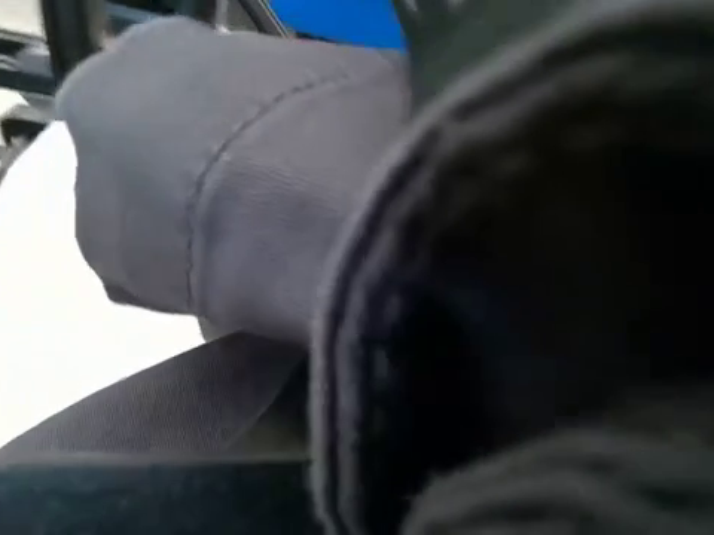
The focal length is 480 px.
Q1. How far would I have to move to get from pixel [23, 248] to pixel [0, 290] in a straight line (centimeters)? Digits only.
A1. 3.5

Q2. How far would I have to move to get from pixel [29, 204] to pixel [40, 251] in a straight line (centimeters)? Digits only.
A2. 4.8

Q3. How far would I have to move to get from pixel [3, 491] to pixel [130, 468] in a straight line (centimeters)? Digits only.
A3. 0.9

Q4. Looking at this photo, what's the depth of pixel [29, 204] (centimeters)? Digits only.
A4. 30.2

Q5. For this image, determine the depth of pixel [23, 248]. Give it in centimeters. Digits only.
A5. 27.5

